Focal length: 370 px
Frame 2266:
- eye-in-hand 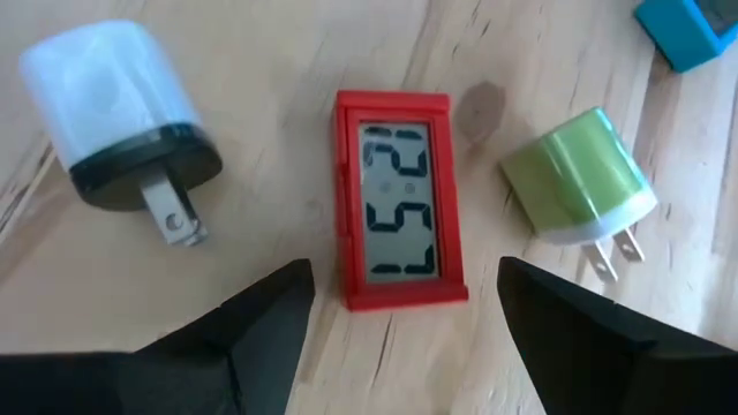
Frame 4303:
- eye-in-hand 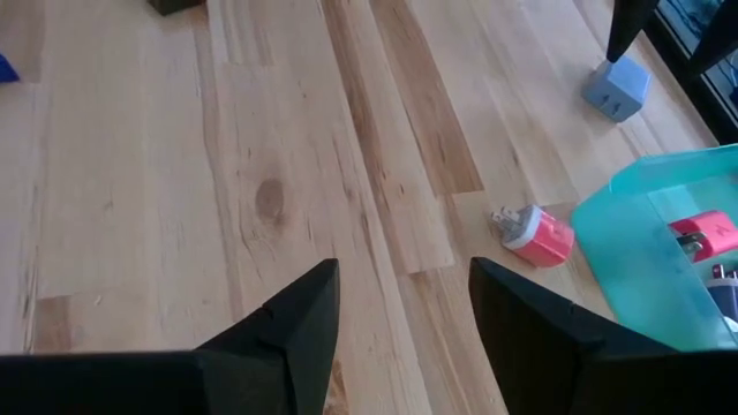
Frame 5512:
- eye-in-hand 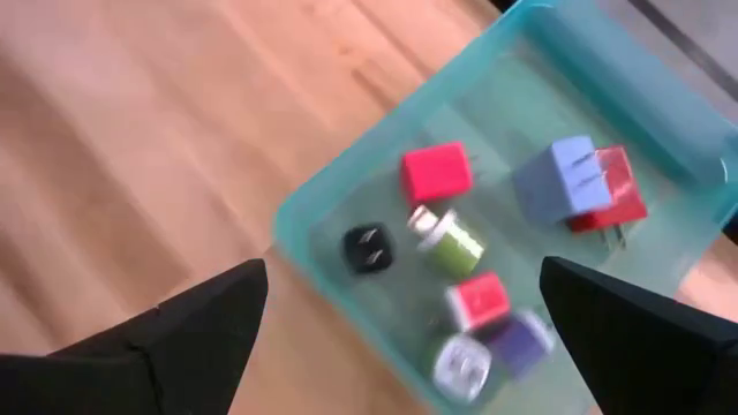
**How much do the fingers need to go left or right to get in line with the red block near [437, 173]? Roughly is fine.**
Right: 1 inch

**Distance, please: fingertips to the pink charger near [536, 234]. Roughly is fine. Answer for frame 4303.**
6 inches

